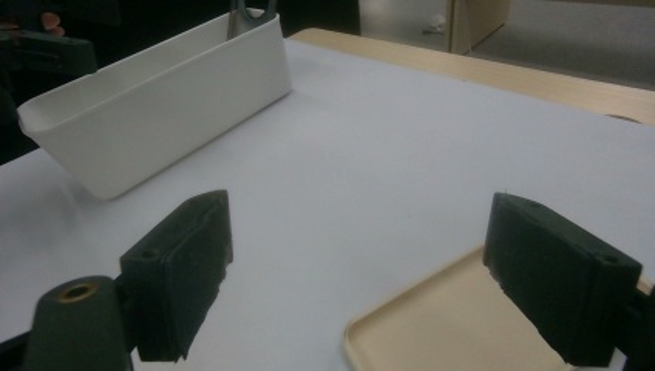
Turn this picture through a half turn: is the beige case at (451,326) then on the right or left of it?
left

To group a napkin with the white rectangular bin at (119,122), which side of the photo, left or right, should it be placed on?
left

